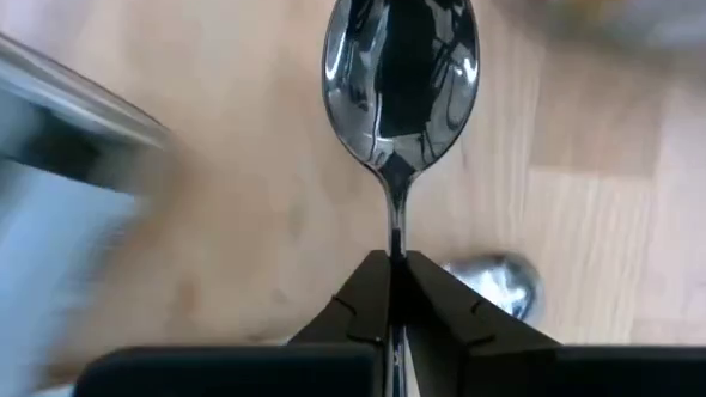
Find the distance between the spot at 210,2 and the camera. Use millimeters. ~135 millimeters
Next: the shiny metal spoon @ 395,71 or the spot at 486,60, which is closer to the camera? the shiny metal spoon @ 395,71
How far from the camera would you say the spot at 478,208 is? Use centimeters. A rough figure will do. ~14 centimeters
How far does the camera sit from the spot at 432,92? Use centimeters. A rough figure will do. ~10 centimeters
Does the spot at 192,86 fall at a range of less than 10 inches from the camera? yes
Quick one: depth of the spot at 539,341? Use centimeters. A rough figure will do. ~6 centimeters
